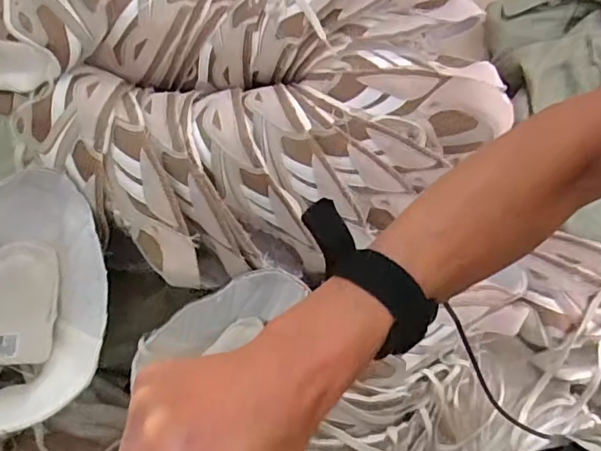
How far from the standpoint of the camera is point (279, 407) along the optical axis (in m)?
0.239

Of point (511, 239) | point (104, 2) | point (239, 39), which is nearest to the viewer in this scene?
point (511, 239)

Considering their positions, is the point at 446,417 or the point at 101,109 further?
the point at 446,417

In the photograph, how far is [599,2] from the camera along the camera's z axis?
111.1 cm

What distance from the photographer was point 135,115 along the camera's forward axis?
1.711ft

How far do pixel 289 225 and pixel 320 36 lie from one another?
0.193m

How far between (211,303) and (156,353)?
0.297 ft

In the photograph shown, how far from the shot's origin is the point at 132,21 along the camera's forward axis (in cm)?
53.2

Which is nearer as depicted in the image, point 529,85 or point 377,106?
point 377,106

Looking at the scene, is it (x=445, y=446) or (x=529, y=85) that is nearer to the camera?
(x=445, y=446)

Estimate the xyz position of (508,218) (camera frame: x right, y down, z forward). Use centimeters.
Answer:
(10.8, -0.4, 28.6)

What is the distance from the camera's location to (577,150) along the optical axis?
27.9cm

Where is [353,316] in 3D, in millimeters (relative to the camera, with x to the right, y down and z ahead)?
(25, 43, 265)

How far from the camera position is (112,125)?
51.5 centimetres

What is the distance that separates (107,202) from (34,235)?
0.249 ft

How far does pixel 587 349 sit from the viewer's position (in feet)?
2.245

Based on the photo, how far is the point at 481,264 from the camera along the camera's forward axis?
291 mm

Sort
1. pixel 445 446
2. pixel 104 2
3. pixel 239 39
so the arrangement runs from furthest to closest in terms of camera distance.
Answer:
pixel 445 446 > pixel 239 39 > pixel 104 2

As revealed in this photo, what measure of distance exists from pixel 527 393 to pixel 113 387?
1.661 feet

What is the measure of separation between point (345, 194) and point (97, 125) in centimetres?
24.7

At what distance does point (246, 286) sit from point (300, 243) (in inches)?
2.86

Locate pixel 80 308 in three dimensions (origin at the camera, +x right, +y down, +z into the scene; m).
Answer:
(-0.228, 0.086, 0.570)

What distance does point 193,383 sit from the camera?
0.243 m
